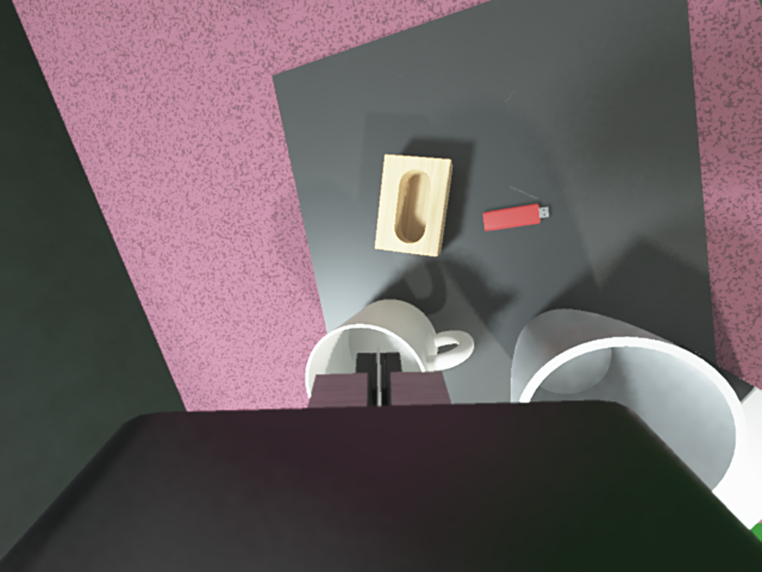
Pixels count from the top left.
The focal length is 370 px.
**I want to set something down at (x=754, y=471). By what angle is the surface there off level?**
approx. 0 degrees

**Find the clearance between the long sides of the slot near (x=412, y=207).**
approx. 2.4 centimeters

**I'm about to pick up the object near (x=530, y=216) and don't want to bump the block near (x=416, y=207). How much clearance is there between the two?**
approx. 2.9 centimeters

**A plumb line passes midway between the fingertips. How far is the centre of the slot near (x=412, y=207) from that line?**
approx. 6.6 centimeters

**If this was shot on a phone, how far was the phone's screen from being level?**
approx. 17 degrees

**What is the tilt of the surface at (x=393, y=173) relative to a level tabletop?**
approx. 1 degree

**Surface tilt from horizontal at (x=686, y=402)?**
approx. 85 degrees

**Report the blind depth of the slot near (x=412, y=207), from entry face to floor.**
approx. 2.9 centimeters

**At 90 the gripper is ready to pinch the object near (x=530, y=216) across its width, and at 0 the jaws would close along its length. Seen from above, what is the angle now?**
approx. 8 degrees

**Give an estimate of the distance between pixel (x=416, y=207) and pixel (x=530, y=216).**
approx. 8.7 centimeters

